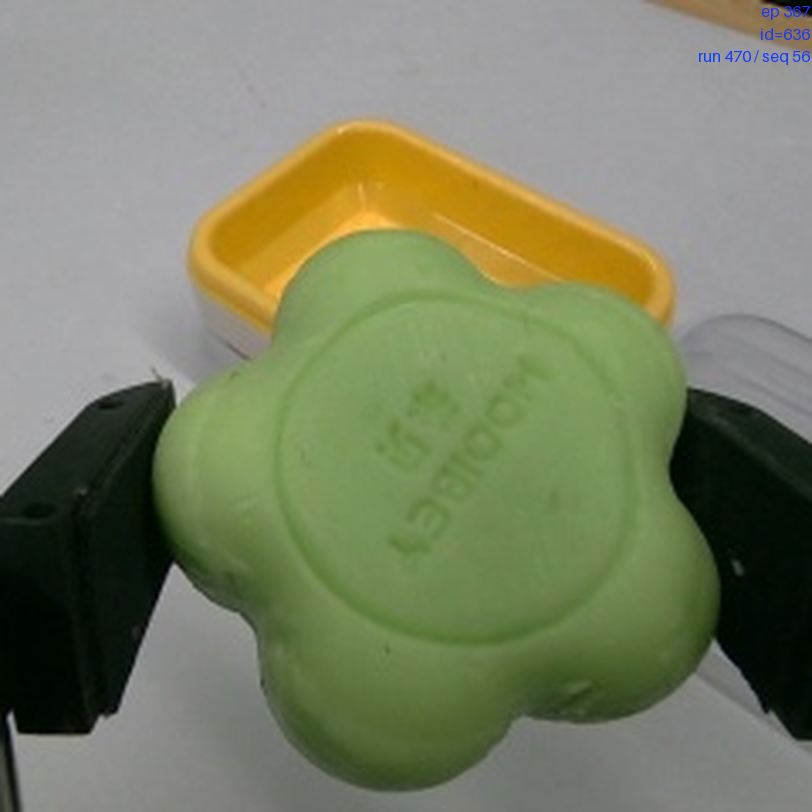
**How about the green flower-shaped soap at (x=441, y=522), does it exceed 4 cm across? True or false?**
True.

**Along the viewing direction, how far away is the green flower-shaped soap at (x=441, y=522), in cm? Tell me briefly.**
The green flower-shaped soap at (x=441, y=522) appears at a camera distance of 7.0 cm.

